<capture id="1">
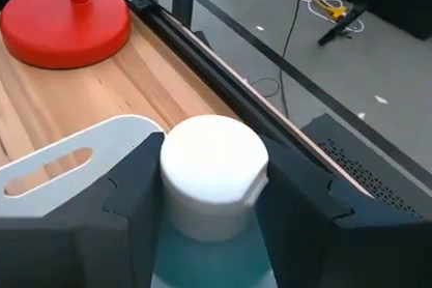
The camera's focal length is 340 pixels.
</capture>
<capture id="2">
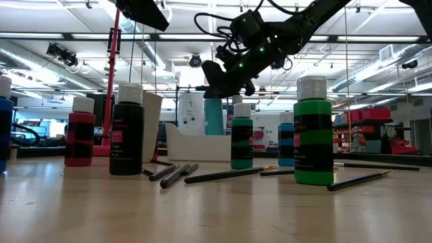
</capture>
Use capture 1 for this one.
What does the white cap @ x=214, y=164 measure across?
0.026m
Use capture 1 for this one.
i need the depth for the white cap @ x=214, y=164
0.082m
